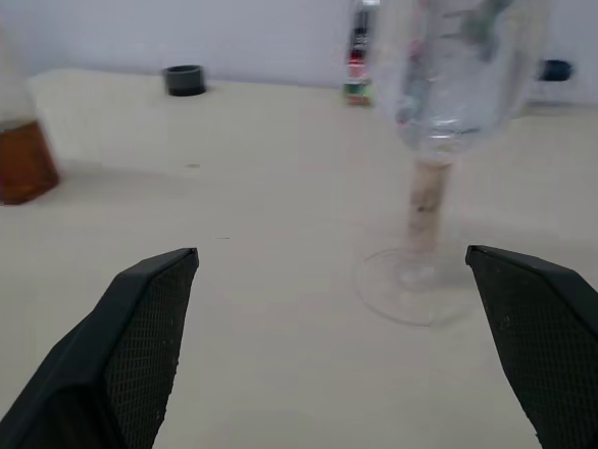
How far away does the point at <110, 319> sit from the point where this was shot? 0.064m.
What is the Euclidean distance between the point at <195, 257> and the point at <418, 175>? 0.141m.
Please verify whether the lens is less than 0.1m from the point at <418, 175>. No.
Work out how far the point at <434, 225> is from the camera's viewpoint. 0.220m.
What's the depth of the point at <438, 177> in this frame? 0.204m.
